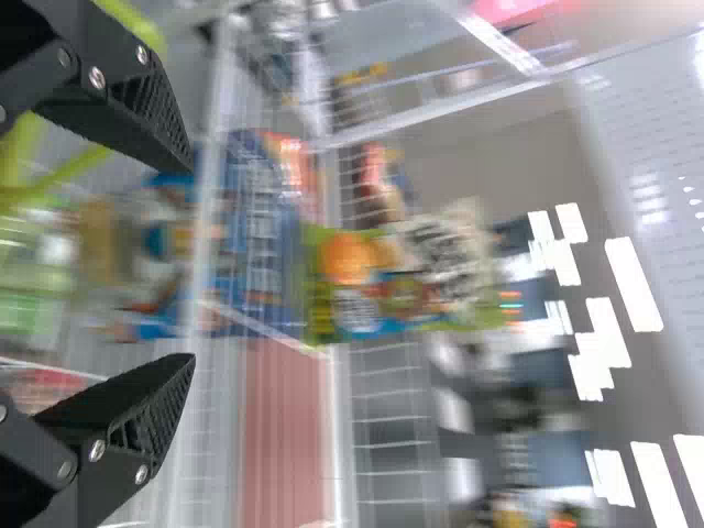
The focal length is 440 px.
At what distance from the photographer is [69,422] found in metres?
0.11

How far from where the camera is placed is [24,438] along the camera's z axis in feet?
0.28

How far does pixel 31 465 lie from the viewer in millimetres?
88

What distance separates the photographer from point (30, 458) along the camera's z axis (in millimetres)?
87

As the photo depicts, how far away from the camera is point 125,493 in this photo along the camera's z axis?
11.2 cm

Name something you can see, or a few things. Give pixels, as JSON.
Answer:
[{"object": "green-and-white bag", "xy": [385, 284]}]
